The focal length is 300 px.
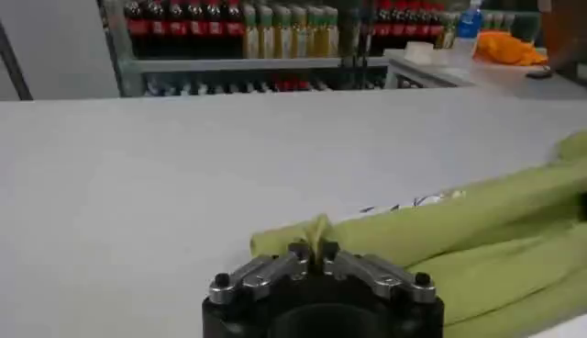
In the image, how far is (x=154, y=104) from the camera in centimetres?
56.9

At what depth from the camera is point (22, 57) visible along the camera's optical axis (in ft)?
5.124

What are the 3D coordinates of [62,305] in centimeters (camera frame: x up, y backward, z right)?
(-9.3, -21.1, -16.3)

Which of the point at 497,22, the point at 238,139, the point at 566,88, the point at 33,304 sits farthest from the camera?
the point at 497,22

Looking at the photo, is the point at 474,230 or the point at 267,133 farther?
the point at 267,133

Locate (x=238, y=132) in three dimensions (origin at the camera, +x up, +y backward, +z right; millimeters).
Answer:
(63, -473, -87)

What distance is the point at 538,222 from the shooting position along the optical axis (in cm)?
31.3

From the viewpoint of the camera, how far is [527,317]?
0.702 ft

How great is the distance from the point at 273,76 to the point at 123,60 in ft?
2.169

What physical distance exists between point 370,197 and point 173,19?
115.8 cm

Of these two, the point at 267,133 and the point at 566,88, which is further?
the point at 566,88

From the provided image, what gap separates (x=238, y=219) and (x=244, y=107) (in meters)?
0.318

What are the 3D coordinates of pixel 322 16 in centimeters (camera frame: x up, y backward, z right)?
(67.5, -130.0, 12.0)

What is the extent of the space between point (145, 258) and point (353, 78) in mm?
1257

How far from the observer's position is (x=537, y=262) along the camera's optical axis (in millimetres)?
248

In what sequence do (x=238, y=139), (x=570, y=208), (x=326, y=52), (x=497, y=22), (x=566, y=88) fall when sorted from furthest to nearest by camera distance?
(x=497, y=22) → (x=326, y=52) → (x=566, y=88) → (x=238, y=139) → (x=570, y=208)

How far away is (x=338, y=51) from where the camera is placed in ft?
4.545

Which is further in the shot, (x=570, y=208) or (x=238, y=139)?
(x=238, y=139)

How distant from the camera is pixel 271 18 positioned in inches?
49.89

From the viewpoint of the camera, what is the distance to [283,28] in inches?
50.37

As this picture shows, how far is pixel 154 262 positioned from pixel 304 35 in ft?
4.134

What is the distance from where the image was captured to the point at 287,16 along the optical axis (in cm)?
126.5

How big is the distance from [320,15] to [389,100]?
33.16 inches
